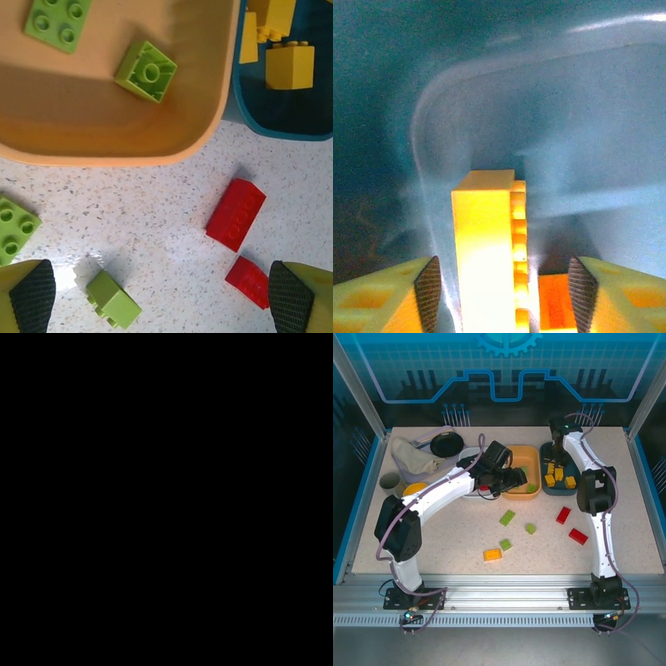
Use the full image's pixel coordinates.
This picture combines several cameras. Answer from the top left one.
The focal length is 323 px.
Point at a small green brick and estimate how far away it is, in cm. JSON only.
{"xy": [113, 298], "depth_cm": 23.1}
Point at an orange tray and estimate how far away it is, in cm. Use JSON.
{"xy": [82, 139], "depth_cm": 21.0}
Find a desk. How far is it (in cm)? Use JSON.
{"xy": [166, 184], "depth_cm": 27.9}
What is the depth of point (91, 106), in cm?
22.7
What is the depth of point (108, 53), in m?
0.23
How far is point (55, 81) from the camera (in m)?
0.21
